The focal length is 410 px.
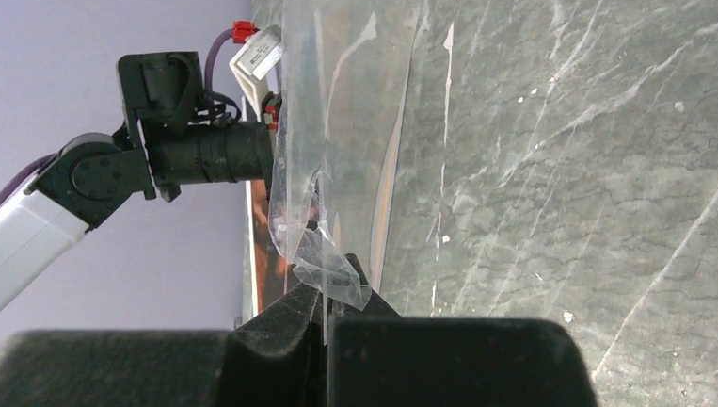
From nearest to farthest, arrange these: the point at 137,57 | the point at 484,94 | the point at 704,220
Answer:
1. the point at 704,220
2. the point at 484,94
3. the point at 137,57

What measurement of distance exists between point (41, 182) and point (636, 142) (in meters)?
0.410

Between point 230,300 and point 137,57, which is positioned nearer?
point 137,57

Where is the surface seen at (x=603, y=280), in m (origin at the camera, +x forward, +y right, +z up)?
(0.236, 0.142, -0.045)

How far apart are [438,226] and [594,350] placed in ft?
0.478

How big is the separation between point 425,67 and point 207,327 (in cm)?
64.5

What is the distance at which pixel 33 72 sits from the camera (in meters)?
0.586

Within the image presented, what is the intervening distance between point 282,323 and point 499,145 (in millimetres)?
253

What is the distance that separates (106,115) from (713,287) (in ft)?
2.452

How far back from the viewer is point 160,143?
1.184ft

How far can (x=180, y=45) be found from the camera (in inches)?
27.34

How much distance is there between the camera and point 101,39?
2.067 ft

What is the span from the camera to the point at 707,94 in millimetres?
198

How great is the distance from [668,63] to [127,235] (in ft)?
2.373

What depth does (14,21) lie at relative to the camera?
0.571 metres

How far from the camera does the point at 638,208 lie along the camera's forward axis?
22.1 cm

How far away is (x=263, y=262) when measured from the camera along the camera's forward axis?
0.669 metres

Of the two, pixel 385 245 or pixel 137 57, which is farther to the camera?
pixel 385 245

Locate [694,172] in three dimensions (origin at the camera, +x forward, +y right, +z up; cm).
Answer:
(20.1, 16.6, 1.5)

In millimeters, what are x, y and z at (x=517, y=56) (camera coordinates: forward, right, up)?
(286, 110, 102)

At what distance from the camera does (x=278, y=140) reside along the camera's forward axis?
1.181ft

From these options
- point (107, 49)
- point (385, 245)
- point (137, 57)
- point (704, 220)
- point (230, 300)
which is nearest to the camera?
point (704, 220)

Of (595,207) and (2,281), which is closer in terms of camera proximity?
(595,207)
